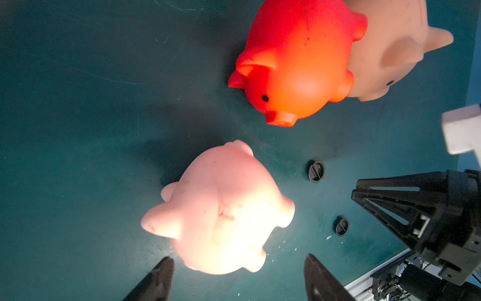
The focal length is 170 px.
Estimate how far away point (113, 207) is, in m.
0.185
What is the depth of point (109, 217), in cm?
18.5
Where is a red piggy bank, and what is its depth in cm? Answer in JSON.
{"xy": [291, 73], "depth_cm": 14.1}
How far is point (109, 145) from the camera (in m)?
0.176
